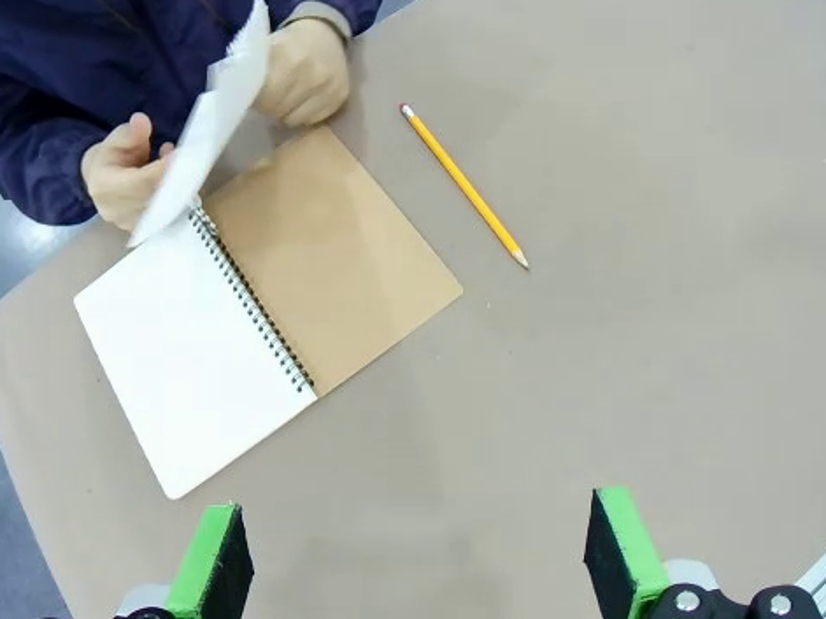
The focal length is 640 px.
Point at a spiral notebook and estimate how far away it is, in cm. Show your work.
Pixel: (221, 328)
Endpoints: (119, 402), (393, 204)
Apparent span = √((393 - 119)² + (402 - 204)²) = 338 px
True span ≈ 28.2 cm
Depth = focal length × true span / apparent span = 640 × 28.2 / 338 = 53.4 cm
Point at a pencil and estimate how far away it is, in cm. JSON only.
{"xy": [486, 211], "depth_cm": 48.1}
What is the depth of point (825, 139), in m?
0.435
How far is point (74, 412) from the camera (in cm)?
51.8
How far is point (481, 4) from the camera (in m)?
0.548
